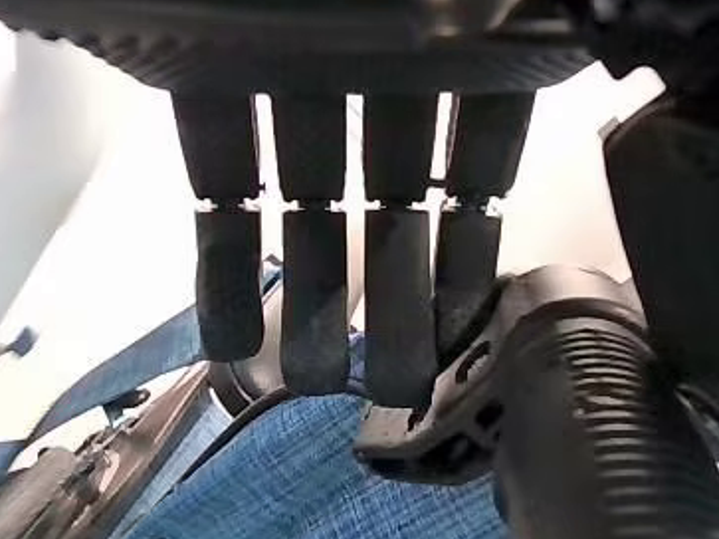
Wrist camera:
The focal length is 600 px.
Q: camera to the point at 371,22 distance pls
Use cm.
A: I'd say 6 cm.
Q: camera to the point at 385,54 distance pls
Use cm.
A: I'd say 7 cm.
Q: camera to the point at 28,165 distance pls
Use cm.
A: I'd say 19 cm.
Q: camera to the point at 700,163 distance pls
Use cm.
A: I'd say 6 cm.
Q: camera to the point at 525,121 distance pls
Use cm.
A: I'd say 10 cm.
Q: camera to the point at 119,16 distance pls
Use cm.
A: I'd say 6 cm.
